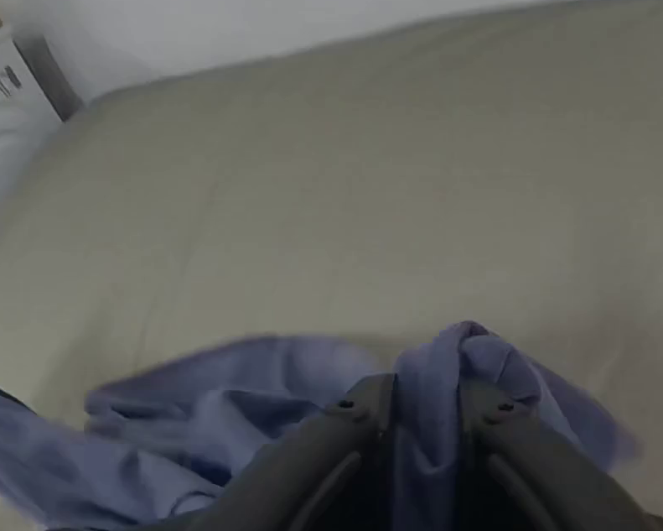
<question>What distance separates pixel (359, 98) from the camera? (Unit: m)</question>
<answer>0.685 m</answer>
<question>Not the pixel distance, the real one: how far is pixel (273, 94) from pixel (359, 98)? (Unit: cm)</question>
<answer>20.7 cm</answer>
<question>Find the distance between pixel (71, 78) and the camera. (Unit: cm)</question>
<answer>136.2 cm</answer>
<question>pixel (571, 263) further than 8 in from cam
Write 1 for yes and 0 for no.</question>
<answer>1</answer>
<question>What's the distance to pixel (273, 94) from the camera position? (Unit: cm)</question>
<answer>81.9 cm</answer>
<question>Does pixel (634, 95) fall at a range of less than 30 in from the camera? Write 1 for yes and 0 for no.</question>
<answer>1</answer>
